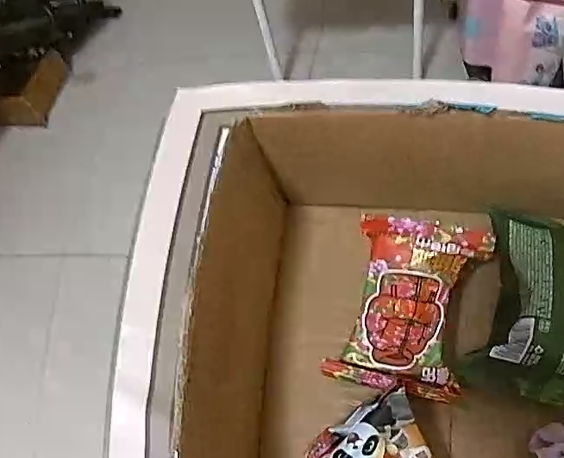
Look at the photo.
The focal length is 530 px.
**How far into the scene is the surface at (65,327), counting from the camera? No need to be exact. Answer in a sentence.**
Seen from the camera, the surface at (65,327) lies at a depth of 1.2 meters.

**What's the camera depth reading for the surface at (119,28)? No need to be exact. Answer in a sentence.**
From the lens, the surface at (119,28) is about 1.6 meters away.

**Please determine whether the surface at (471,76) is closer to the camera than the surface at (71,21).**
yes

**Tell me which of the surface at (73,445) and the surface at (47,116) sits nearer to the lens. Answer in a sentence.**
In this photo, of the surface at (73,445) and the surface at (47,116), the one closer to the camera is the surface at (73,445).

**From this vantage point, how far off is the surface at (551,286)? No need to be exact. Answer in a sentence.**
In this image, the depth of the surface at (551,286) is roughly 0.3 meters.

